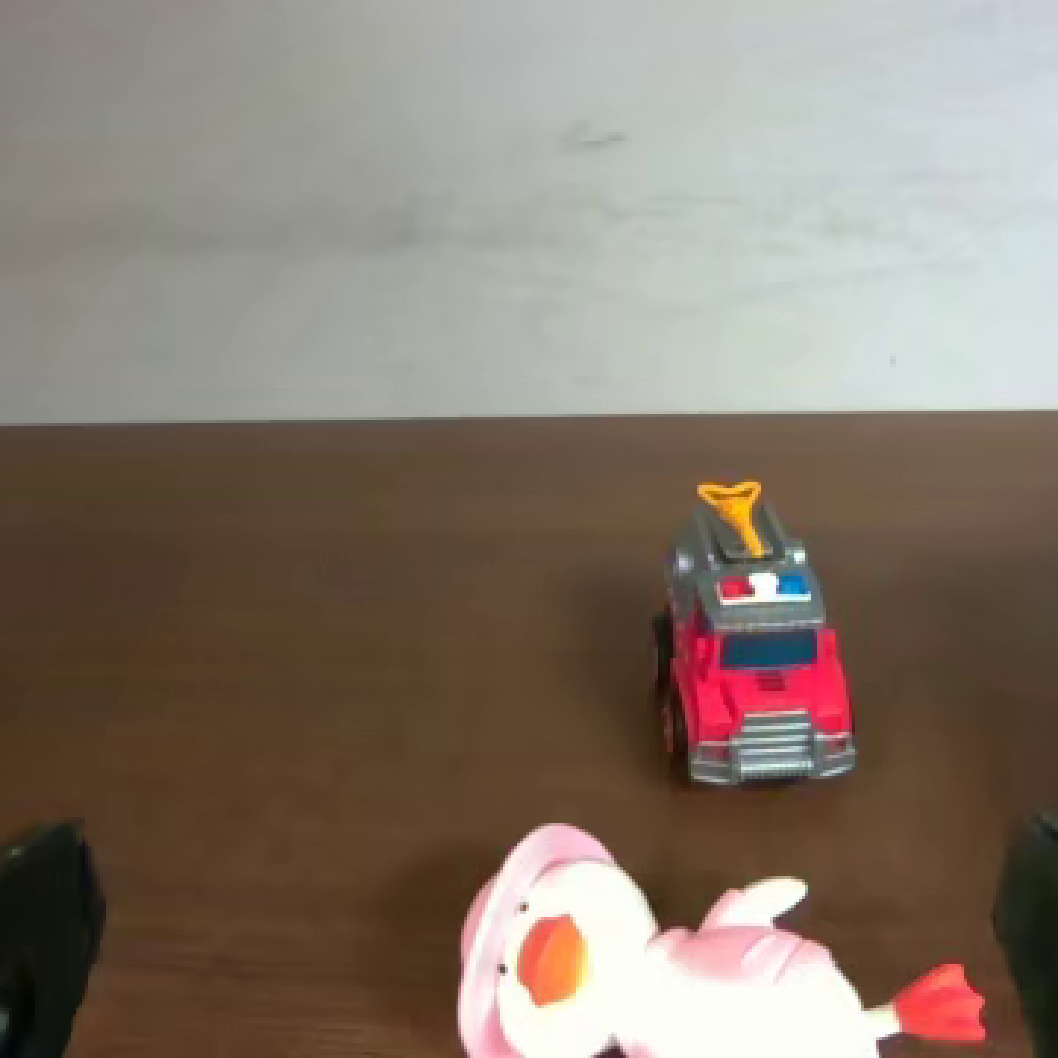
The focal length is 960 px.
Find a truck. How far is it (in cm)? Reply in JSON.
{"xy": [750, 677], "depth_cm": 32.7}
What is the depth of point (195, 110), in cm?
56.3
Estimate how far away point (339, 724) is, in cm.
37.9
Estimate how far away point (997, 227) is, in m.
0.551
